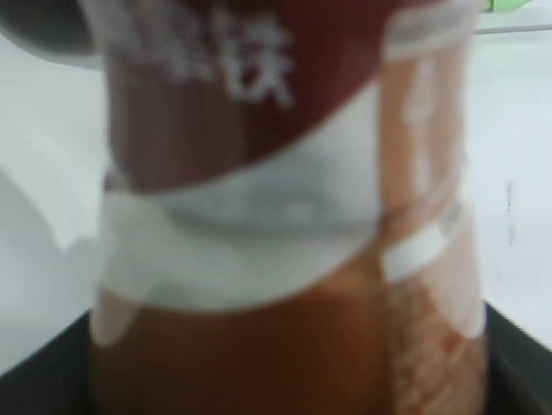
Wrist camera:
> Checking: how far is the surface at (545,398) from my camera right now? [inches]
2.8
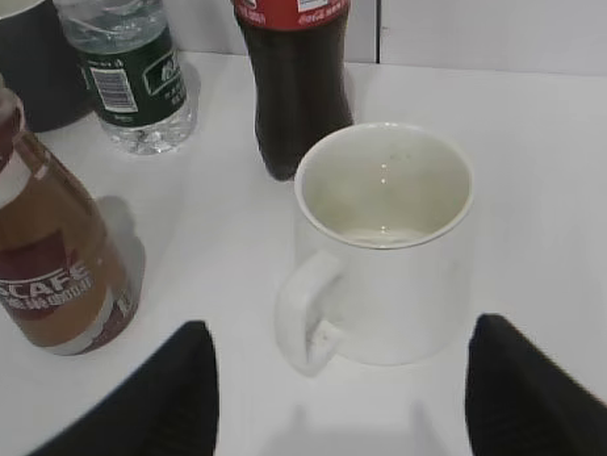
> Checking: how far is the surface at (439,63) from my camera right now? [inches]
18.4
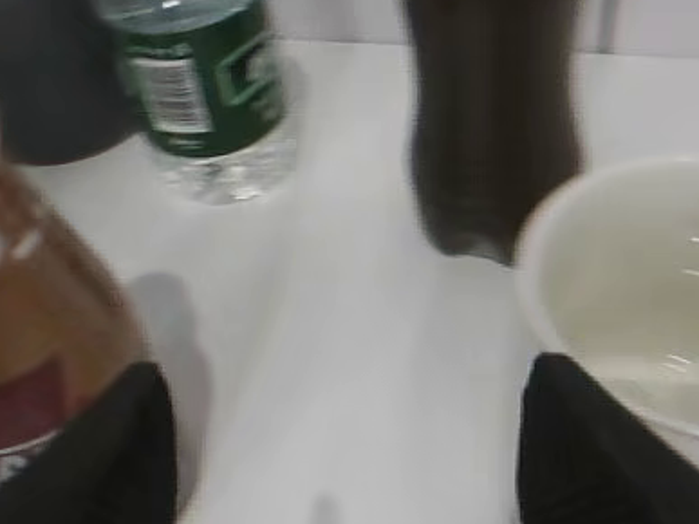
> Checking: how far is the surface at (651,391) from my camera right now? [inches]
9.8
